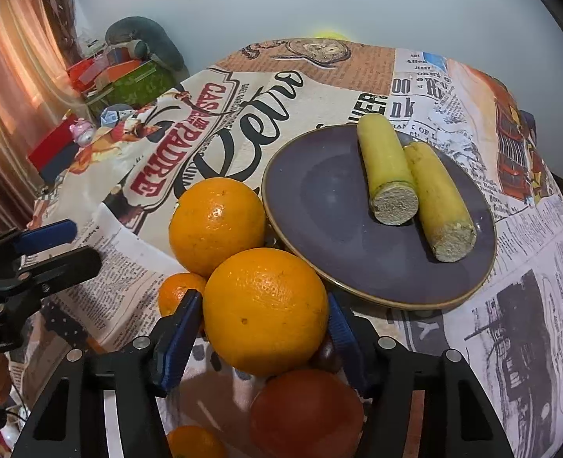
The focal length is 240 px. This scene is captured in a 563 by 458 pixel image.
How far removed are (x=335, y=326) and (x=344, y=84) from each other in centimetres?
35.7

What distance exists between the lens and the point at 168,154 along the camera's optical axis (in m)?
0.257

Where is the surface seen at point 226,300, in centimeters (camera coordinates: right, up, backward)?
(-2.3, -3.0, -9.7)

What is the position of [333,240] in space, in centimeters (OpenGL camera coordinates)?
(3.4, -0.7, -15.8)

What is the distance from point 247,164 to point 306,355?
0.587 ft

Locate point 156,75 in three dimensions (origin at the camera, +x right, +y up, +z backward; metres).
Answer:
(-0.728, 0.938, -1.110)

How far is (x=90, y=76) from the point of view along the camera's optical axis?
0.868 m

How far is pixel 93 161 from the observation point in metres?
0.241

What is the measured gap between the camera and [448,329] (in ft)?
0.375

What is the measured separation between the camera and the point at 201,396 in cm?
10.7

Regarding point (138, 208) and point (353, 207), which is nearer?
point (353, 207)

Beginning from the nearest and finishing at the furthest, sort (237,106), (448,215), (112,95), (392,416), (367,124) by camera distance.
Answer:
1. (392,416)
2. (448,215)
3. (367,124)
4. (237,106)
5. (112,95)

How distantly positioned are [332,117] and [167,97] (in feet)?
0.790

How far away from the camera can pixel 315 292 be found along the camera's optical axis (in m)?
0.100

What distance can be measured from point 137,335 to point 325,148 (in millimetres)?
219

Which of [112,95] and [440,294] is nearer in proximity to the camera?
[440,294]

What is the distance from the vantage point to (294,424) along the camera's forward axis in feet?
0.229

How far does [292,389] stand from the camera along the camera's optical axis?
8.3cm

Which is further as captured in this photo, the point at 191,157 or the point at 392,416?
the point at 191,157

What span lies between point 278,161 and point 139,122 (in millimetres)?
224

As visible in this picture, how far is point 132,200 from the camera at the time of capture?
21.5cm

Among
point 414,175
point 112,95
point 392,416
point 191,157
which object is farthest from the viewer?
point 112,95

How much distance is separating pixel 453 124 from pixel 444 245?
0.712 ft
